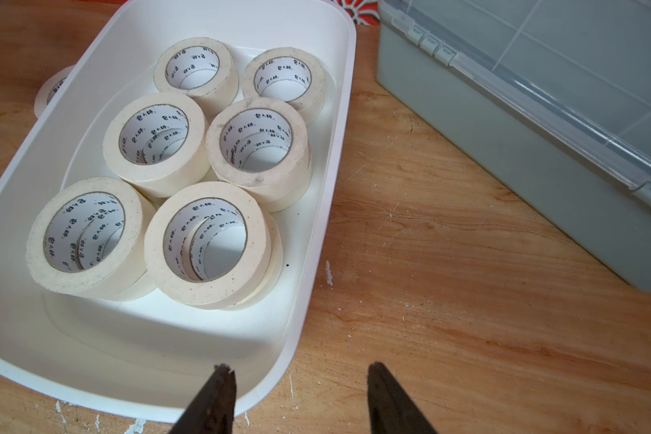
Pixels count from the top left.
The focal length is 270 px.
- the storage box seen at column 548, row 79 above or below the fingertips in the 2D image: Above
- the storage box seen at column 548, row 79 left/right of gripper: Right
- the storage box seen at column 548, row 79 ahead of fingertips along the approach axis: 20.5 centimeters
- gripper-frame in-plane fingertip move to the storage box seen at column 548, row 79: Right: 21.8 centimeters; up: 9.0 centimeters
